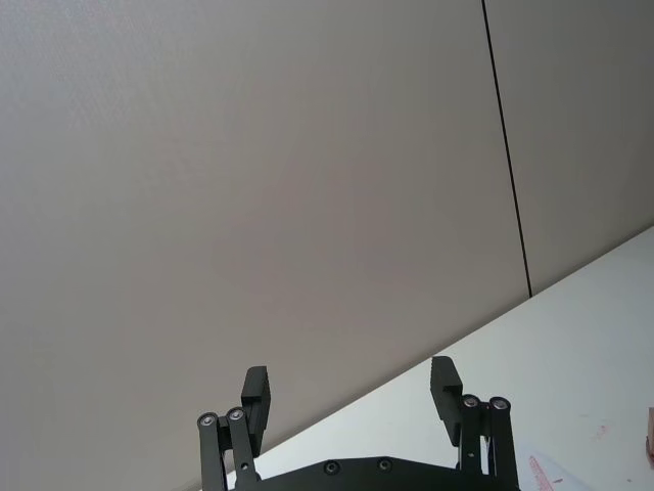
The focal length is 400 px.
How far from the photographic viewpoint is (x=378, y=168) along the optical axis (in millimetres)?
421

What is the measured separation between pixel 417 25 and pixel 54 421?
497 mm

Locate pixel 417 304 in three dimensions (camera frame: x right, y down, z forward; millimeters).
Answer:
(103, 75, 468)

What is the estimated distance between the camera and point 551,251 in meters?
0.55

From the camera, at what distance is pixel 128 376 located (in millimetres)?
348

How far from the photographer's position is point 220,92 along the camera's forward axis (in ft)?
1.13

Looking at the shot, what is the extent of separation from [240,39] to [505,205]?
35.9cm

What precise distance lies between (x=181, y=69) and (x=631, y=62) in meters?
0.59

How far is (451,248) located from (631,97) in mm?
365

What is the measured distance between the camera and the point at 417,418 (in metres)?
0.39

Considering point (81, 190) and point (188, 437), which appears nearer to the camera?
point (81, 190)

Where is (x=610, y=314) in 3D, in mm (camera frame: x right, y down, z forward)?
(327, 87, 462)

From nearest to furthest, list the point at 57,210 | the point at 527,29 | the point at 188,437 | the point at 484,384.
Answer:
the point at 57,210, the point at 188,437, the point at 484,384, the point at 527,29

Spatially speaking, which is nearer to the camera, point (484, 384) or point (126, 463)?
point (126, 463)

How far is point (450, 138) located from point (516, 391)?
0.27 metres

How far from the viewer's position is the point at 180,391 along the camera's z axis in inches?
14.51

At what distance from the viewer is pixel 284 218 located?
38.6 centimetres

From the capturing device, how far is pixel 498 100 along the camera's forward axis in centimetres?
47.6

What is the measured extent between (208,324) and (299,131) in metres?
0.20

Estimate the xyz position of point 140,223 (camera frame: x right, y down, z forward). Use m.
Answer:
(-0.157, -0.013, 0.335)

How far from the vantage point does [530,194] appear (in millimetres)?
517

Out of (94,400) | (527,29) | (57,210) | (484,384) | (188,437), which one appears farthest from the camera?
(527,29)

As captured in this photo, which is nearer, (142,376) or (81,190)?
(81,190)
